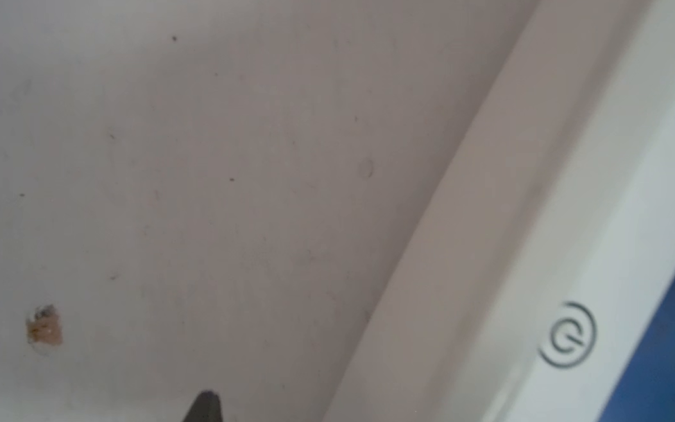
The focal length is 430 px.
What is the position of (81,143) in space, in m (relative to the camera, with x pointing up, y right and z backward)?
(0.014, -0.059, -0.088)

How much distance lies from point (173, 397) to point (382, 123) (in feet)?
0.265

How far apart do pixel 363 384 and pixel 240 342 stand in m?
0.031

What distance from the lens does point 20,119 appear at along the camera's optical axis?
0.083m

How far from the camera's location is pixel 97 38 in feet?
0.278

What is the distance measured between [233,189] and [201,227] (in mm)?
12

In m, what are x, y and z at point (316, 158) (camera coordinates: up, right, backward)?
(0.012, -0.006, -0.103)

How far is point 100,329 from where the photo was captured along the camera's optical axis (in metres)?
0.098

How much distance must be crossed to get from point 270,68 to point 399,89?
31 mm

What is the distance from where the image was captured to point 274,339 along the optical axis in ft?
0.359

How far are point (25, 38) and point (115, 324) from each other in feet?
0.216

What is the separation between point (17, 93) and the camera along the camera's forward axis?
82mm

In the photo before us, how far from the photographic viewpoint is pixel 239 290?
10.5 centimetres

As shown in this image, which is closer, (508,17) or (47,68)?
(47,68)

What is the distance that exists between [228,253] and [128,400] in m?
0.043

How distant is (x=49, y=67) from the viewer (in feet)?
0.273

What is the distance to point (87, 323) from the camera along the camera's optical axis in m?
0.097

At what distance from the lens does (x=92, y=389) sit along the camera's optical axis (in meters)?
0.100

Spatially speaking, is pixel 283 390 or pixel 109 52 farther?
pixel 283 390

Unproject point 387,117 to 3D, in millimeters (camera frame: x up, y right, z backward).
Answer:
(21, 11, -105)
